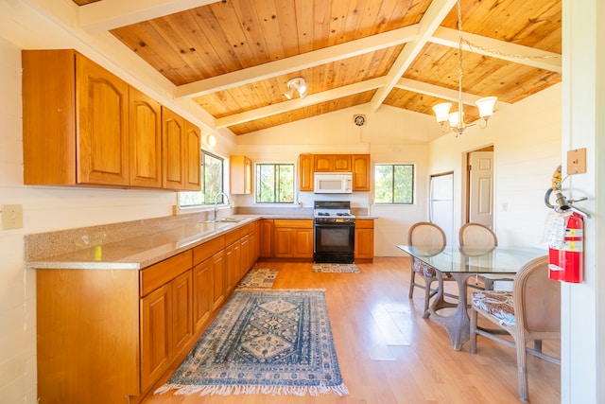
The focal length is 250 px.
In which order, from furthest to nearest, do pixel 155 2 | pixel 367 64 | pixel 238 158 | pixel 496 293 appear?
pixel 238 158 → pixel 367 64 → pixel 496 293 → pixel 155 2

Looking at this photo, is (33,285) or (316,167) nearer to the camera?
(33,285)

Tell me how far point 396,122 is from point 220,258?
14.3ft

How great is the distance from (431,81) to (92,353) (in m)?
4.67

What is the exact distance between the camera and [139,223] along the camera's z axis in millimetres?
2148

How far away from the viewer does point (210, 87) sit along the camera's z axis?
2.69 metres

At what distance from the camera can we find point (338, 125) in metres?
5.09

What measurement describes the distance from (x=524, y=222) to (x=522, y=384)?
2047 millimetres

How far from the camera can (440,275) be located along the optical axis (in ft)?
7.57

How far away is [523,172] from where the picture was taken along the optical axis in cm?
289

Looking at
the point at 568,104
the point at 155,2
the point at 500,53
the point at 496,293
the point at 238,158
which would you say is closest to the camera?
the point at 568,104

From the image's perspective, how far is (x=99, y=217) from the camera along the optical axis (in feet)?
5.72

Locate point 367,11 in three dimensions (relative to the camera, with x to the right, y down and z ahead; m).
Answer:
(0.58, -1.71, 2.23)

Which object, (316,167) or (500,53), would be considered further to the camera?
(316,167)

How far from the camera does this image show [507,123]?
3146 millimetres

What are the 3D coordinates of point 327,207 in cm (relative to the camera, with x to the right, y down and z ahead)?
(50, 11, 498)

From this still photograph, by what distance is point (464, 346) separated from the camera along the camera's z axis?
2018 mm

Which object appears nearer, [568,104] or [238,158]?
[568,104]

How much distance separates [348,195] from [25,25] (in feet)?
14.8

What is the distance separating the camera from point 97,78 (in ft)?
4.51

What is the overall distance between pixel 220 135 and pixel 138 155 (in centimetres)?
257

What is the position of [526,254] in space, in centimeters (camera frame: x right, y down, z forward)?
(214, 50, 237)

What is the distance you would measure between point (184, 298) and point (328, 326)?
4.19 feet
